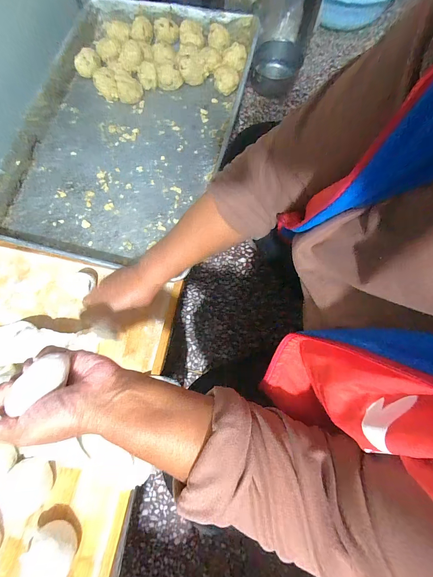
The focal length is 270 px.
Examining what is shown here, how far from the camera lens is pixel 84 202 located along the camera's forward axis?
0.504m

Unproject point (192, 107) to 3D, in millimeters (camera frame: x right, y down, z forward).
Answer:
(-52, -373, 550)

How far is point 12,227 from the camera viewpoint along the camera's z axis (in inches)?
19.07

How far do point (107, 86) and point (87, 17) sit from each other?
237 mm

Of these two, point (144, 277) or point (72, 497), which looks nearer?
point (144, 277)

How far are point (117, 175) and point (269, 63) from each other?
761 millimetres

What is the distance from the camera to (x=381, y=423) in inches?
6.51

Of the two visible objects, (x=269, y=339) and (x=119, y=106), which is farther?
(x=269, y=339)

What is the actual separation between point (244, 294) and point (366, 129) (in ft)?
1.754

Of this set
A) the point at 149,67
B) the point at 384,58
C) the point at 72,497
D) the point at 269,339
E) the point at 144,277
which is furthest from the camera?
the point at 269,339

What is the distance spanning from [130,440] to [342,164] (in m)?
0.304

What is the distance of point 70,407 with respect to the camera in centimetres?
21.3

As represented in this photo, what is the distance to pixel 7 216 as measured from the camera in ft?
1.599

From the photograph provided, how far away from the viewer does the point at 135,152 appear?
20.82 inches

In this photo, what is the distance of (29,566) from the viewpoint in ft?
1.131

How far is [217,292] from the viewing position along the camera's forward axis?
73.6 centimetres

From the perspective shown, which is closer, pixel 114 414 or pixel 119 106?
pixel 114 414

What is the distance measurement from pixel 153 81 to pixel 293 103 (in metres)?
0.552

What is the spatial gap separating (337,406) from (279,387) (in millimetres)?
94

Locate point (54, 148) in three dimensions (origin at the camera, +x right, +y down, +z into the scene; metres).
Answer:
(-0.334, -0.287, 0.530)

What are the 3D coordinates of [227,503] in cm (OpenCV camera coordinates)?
(0.7, 15.9, 19.9)

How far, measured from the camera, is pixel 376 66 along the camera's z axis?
20.5 cm

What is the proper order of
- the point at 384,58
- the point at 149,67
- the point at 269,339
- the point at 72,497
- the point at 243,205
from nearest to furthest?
1. the point at 384,58
2. the point at 243,205
3. the point at 72,497
4. the point at 149,67
5. the point at 269,339
